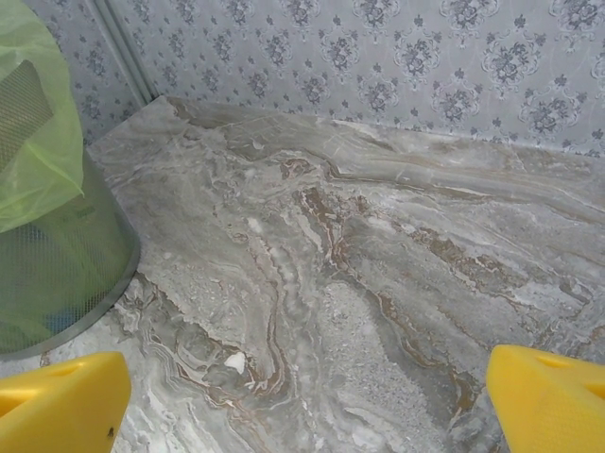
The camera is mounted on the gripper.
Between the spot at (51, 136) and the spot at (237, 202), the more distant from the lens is the spot at (237, 202).
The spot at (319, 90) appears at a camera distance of 0.618 meters.
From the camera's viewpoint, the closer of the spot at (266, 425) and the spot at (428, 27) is the spot at (266, 425).
